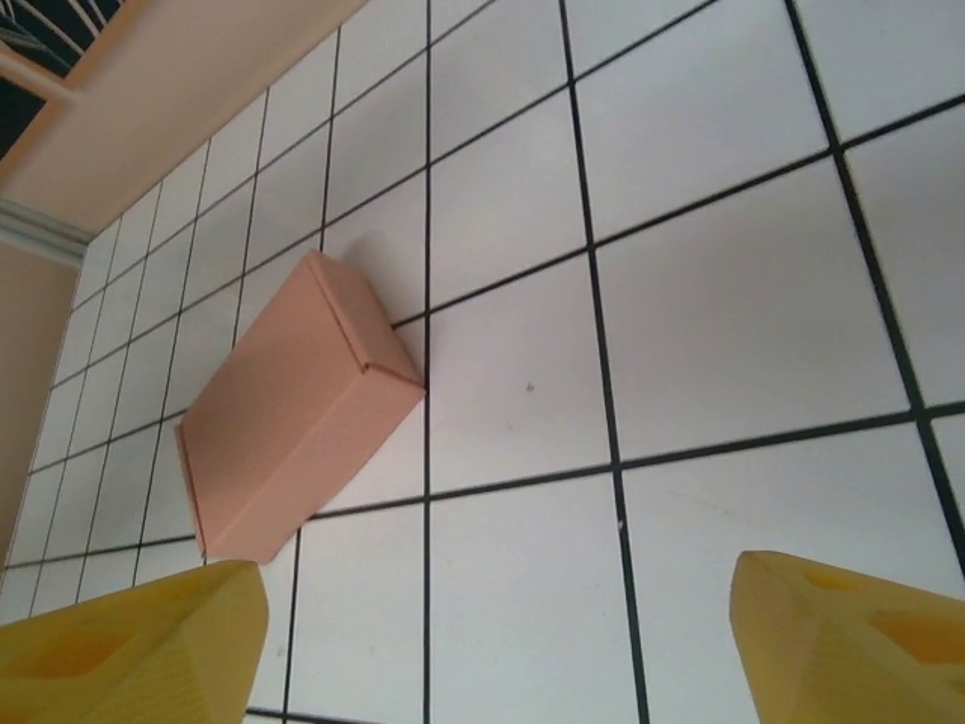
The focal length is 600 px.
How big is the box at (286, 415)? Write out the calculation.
Actual size ~ 16.1 cm
Edge pixels: (194, 522), (381, 306)
Apparent size = sqrt((381 - 194)**2 + (522 - 306)**2) = 286 px
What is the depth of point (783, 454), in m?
0.197
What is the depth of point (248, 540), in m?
0.329
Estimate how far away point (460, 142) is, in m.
0.349
